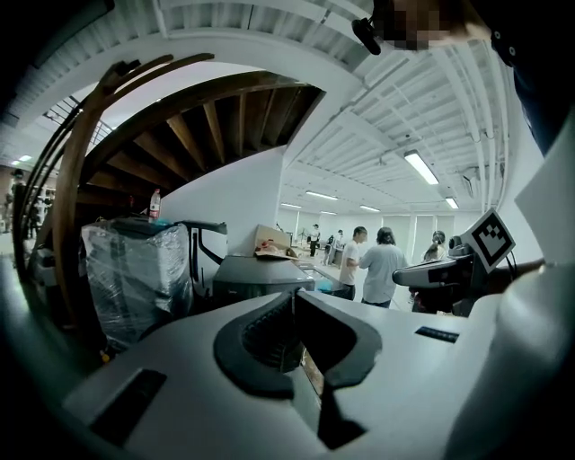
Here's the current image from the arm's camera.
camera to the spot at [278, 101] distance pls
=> 1.06 metres.
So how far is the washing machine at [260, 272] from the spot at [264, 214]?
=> 1.36 metres.
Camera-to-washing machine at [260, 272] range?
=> 0.83 metres.
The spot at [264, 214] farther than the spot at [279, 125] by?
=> 0.66 metres.
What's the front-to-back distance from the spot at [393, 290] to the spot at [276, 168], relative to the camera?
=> 0.75 metres.
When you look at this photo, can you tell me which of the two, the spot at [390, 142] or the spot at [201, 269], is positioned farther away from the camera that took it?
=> The spot at [390, 142].
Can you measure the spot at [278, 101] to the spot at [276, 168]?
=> 1.07 metres.
